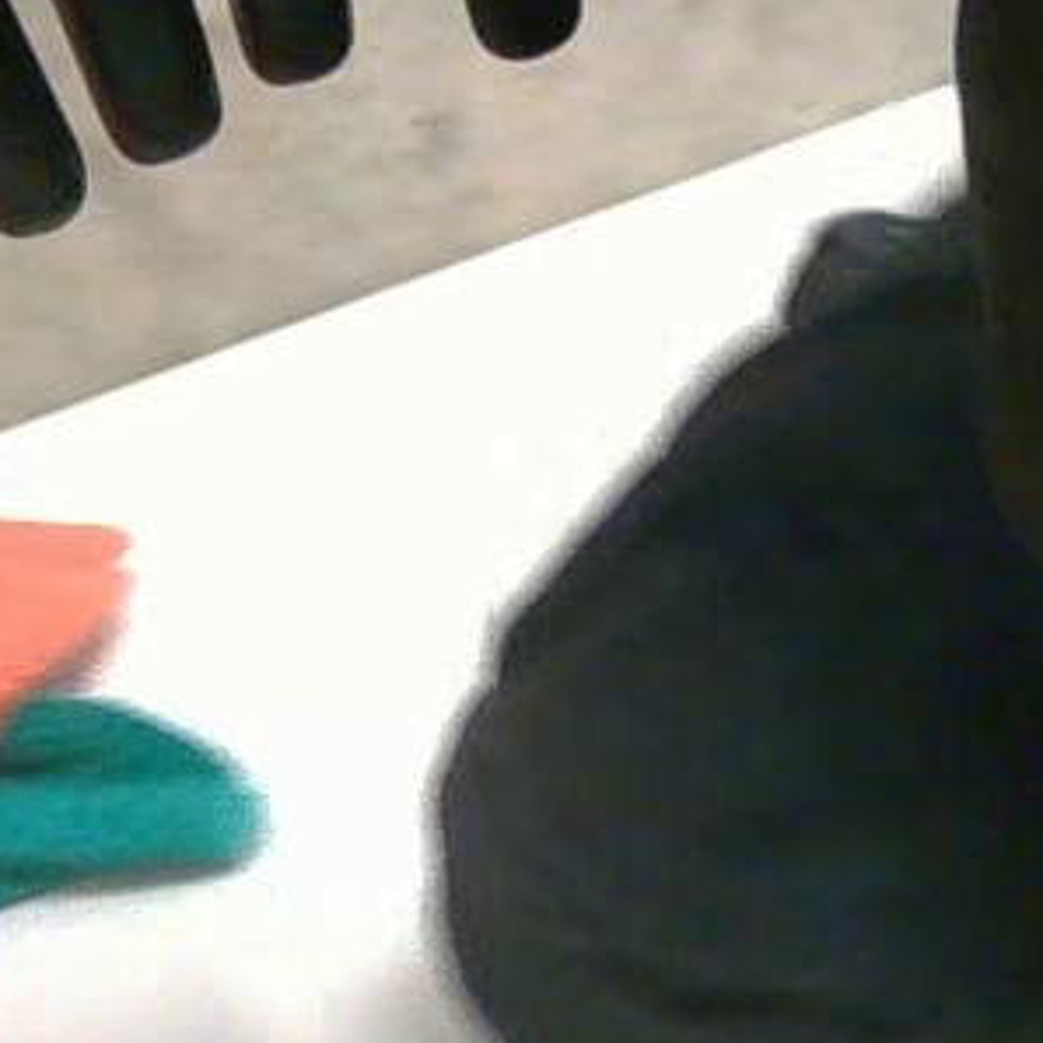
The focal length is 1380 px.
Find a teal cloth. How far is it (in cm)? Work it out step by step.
Pixel: (85, 792)
Edges: (31, 702), (71, 884)
Size in pixels = √((71 - 31)² + (884 - 702)²) = 186 px
Physical size ≈ 4.3 cm
Depth = focal length × physical size / size in pixels = 1380 × 4.3 / 186 = 31.9 cm
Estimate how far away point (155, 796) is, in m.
0.299
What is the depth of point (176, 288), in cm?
68.5
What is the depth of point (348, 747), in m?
0.326
